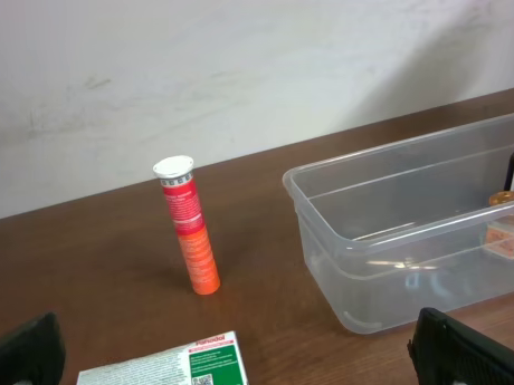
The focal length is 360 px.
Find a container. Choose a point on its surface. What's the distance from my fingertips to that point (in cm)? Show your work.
Where the fingertips would meet: at (237, 329), depth: about 9.5 cm
Container: at (394, 212), depth: about 38.5 cm
Ahead = object depth - fingertip depth = 38.5 - 9.5 = 29.0 cm
Right of the fingertips: about 16.4 cm
Down from the fingertips: about -2.2 cm
Distance = sqrt(ahead^2 + right^2 + down^2) = sqrt(29.0^2 + 16.4^2 + (-2.2)^2) = 33.4 cm
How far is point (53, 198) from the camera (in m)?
0.611
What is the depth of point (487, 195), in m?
0.405
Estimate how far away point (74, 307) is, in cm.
37.6
